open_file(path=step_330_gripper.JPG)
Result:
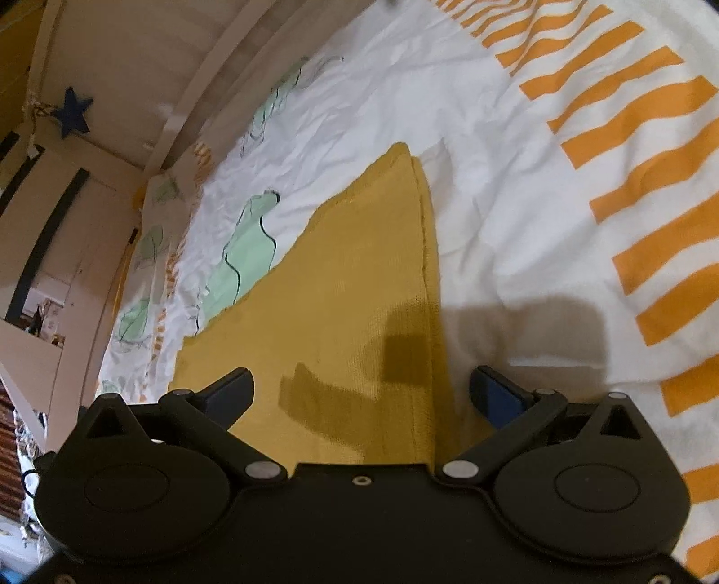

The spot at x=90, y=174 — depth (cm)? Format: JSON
{"answer_cm": 98.0}
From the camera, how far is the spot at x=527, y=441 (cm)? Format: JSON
{"answer_cm": 6.5}
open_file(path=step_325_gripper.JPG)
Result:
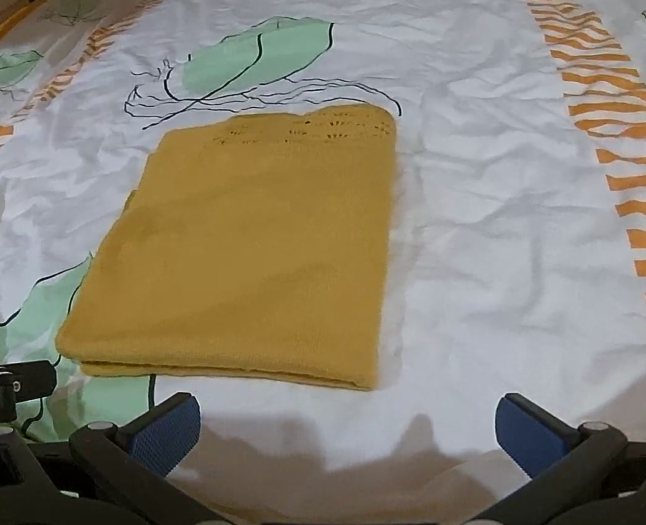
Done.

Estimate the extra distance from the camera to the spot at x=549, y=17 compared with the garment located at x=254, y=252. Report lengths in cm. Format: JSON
{"answer_cm": 22.5}
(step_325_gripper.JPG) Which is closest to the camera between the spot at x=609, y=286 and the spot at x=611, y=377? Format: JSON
{"answer": "spot at x=611, y=377"}
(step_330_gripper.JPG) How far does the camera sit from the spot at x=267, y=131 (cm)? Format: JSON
{"answer_cm": 55.6}
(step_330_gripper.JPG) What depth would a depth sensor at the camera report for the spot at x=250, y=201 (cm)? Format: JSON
{"answer_cm": 46.9}
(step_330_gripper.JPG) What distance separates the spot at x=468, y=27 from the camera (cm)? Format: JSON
{"answer_cm": 20.5}
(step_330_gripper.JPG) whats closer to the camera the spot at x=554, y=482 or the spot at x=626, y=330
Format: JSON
{"answer": "spot at x=554, y=482"}
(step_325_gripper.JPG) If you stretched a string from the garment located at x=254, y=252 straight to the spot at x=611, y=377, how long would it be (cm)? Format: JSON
{"answer_cm": 19.7}
